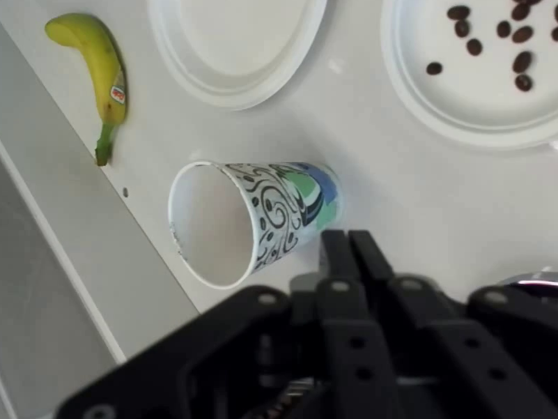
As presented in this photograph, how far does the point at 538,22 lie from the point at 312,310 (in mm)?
249

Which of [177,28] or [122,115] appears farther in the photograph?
[122,115]

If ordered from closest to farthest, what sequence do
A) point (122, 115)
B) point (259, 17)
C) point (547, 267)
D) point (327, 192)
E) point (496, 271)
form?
1. point (547, 267)
2. point (496, 271)
3. point (327, 192)
4. point (259, 17)
5. point (122, 115)

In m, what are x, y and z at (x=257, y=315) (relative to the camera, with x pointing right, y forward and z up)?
(-0.005, 0.112, -0.023)

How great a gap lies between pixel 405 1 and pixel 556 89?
0.351ft

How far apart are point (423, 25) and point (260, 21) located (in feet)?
0.470

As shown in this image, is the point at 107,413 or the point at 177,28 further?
the point at 177,28

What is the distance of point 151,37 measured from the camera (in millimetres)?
522

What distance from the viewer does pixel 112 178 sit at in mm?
617

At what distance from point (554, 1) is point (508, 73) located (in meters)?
0.042

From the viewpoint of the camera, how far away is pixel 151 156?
1.828ft

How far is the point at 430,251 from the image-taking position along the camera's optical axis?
1.168ft

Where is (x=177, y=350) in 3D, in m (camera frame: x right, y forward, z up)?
(-0.020, 0.100, -0.028)

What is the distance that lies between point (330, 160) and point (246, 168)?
0.086 m

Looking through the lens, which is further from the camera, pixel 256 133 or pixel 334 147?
pixel 256 133

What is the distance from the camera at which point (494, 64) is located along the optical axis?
309 millimetres

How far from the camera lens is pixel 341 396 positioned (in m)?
0.081

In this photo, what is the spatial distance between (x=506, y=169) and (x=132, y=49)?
405 mm

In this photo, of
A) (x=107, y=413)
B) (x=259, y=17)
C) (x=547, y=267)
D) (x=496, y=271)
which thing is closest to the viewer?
(x=107, y=413)

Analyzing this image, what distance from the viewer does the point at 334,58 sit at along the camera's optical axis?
0.383m

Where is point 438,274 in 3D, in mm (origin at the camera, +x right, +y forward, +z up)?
(108, 356, -44)

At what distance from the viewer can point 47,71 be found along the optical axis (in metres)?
0.690

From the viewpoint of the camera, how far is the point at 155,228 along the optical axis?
57.1cm
